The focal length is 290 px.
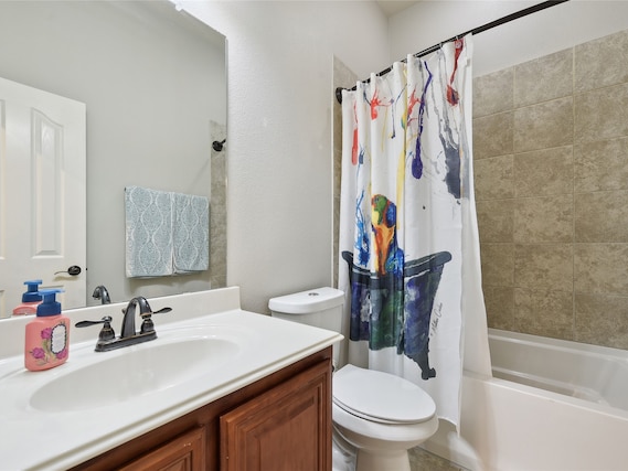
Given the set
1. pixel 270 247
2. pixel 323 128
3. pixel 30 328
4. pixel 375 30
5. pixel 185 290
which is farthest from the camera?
pixel 375 30

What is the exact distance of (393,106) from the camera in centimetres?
143

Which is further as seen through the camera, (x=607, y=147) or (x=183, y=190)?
(x=607, y=147)

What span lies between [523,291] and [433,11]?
2.03 metres

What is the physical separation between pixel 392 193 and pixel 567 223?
1.13 metres

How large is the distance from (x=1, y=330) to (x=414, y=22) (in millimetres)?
2748

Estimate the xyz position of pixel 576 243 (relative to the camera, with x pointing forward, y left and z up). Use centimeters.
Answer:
(164, -153, -4)

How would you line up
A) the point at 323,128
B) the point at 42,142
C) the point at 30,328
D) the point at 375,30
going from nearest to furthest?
the point at 30,328 < the point at 42,142 < the point at 323,128 < the point at 375,30

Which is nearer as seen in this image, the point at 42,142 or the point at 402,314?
the point at 42,142

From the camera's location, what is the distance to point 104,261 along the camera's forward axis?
34.4 inches

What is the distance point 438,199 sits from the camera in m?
1.28

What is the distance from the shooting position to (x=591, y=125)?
1589 millimetres

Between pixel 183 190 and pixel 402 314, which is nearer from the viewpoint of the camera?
pixel 183 190

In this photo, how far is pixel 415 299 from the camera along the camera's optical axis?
1322 millimetres

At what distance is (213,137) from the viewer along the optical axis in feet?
3.65

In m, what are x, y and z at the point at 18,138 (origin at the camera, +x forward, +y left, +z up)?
(0.73, 0.71, 0.23)

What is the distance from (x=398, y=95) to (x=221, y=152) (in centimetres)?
89

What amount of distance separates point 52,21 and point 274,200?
84 centimetres

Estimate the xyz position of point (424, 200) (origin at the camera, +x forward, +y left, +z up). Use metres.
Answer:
(1.34, -0.51, 0.16)

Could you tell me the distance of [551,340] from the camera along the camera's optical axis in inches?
66.7

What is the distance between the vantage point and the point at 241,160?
3.91ft

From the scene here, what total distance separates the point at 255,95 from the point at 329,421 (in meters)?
1.23

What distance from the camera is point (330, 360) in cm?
83
